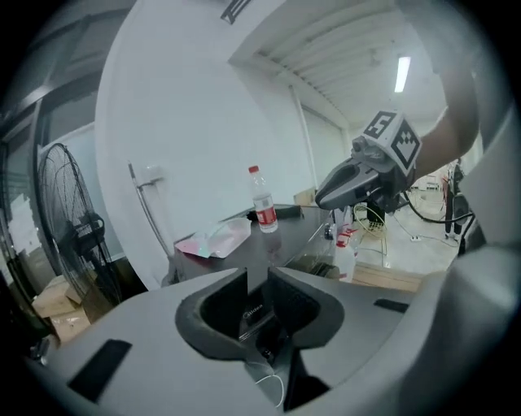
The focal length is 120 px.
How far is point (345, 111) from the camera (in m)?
2.662
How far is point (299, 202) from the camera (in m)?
1.620
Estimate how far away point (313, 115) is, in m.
2.147
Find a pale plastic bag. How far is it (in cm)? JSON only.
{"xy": [214, 238], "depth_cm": 32.7}
